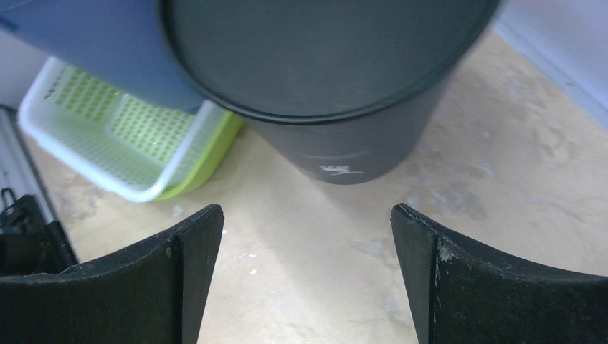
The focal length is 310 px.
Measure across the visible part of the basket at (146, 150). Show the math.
Actual span ≈ 28.0 cm
Edge pixels: (19, 108), (218, 164)
Apparent span = √((218 − 19)² + (164 − 108)²) = 207 px
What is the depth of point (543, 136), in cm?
39.0
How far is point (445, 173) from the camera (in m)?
0.40
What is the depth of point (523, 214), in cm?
37.7
